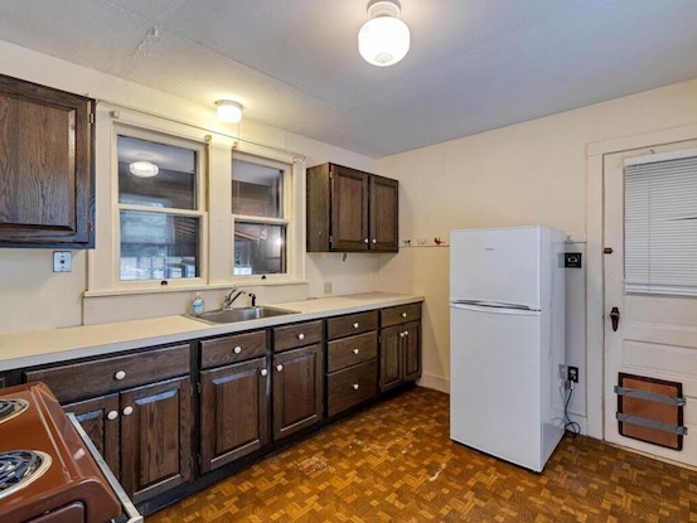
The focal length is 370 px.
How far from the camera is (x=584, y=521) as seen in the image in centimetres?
180

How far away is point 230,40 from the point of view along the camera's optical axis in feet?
6.25

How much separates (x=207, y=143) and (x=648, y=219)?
308cm

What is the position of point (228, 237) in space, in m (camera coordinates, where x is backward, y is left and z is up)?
(-2.87, 0.90, 0.18)

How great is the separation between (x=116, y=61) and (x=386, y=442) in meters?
2.90

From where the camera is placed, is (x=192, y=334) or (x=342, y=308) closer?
(x=192, y=334)

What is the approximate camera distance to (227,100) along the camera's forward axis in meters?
2.59

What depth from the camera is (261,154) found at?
3.04m

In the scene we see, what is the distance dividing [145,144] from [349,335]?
1.97m

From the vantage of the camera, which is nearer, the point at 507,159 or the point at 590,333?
the point at 590,333

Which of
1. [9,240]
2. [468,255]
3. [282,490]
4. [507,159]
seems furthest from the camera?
[507,159]

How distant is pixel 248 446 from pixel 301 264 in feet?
5.05

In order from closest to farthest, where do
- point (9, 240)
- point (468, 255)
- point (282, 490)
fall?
point (9, 240) → point (282, 490) → point (468, 255)

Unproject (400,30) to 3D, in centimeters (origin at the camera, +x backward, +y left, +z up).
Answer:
(-156, -22, 98)

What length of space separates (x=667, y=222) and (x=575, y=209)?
0.55 metres

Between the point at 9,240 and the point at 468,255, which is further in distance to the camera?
the point at 468,255

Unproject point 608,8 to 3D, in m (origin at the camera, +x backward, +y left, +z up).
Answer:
(-1.57, -1.15, 1.12)

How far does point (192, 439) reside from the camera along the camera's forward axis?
207cm

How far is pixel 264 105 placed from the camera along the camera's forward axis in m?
2.68

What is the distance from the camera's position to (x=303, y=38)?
73.4 inches

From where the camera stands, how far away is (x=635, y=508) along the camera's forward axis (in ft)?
6.14

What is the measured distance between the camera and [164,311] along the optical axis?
8.30 feet

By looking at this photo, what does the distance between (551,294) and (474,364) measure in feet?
2.26
